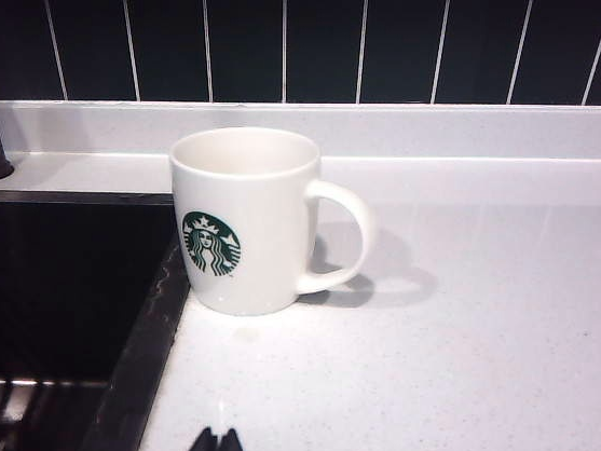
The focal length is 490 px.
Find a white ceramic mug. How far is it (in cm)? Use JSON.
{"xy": [248, 221], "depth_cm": 25.5}
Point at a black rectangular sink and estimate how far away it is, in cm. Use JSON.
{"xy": [38, 281], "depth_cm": 46.2}
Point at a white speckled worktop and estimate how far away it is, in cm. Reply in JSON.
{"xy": [437, 356], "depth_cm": 26.4}
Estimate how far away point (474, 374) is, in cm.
25.3
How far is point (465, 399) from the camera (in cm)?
23.9
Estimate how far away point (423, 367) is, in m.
0.258
